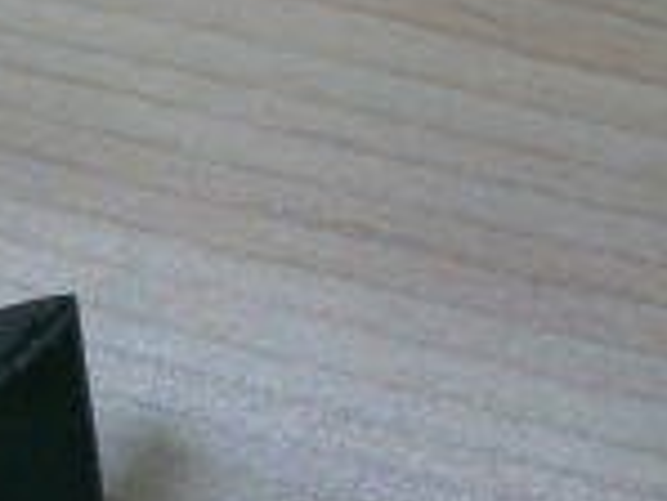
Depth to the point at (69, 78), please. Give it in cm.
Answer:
12.6 cm.
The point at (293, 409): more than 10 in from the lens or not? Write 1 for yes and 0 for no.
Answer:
0
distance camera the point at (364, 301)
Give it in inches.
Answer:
4.2 in.
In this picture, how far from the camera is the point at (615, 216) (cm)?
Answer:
10.7 cm.
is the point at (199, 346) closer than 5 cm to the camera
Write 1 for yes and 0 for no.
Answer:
0
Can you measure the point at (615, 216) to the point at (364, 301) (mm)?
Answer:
30 mm.
